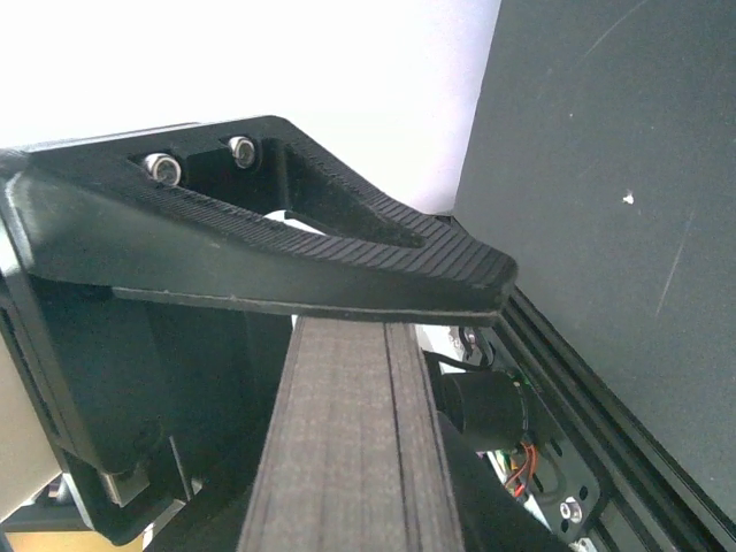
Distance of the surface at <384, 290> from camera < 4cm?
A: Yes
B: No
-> B
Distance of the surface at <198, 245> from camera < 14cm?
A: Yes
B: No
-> A
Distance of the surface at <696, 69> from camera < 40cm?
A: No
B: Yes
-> B
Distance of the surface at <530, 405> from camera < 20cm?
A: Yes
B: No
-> B
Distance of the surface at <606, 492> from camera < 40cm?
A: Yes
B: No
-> A
